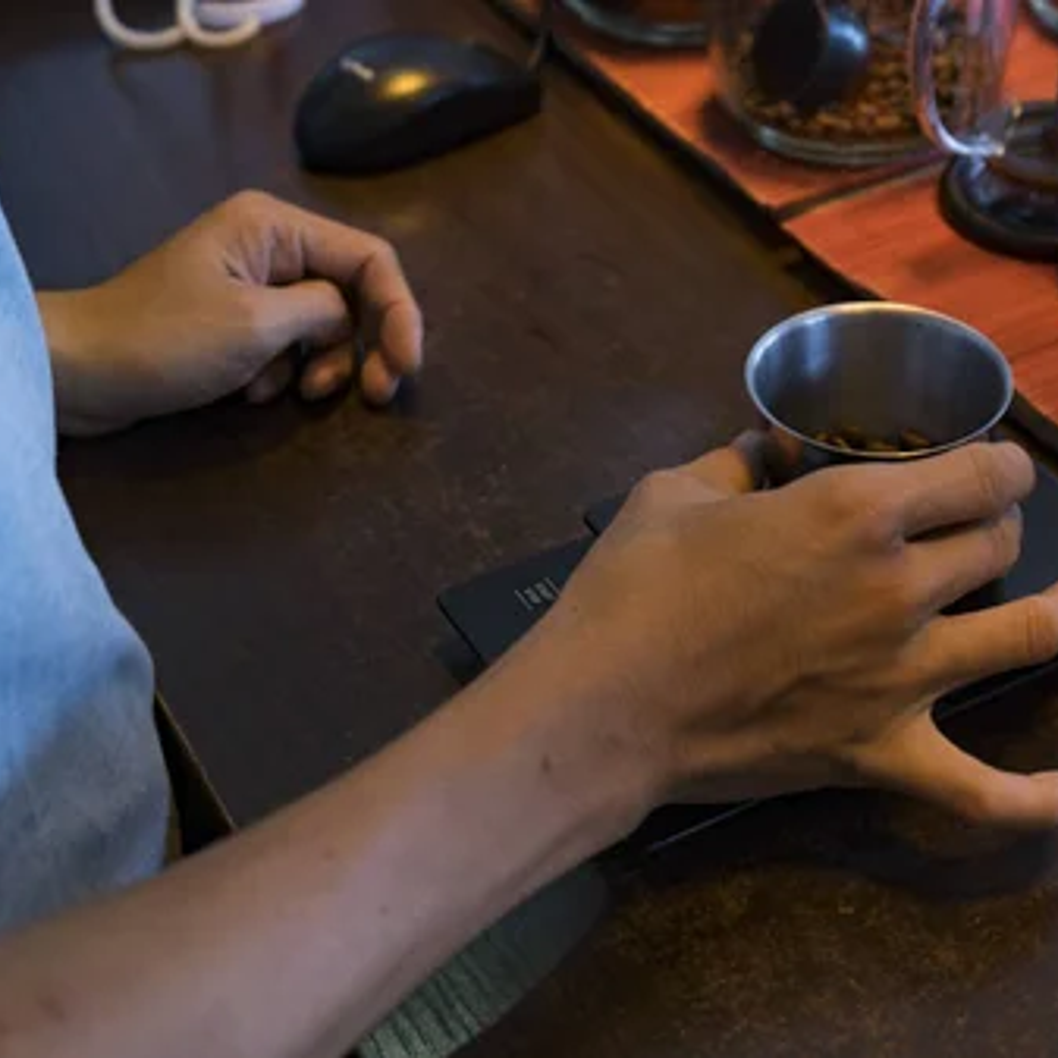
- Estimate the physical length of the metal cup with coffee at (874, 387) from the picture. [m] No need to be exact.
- 0.08 m.
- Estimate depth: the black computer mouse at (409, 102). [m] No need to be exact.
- 1.01 m.
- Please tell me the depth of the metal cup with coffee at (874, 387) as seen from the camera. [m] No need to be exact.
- 0.81 m.
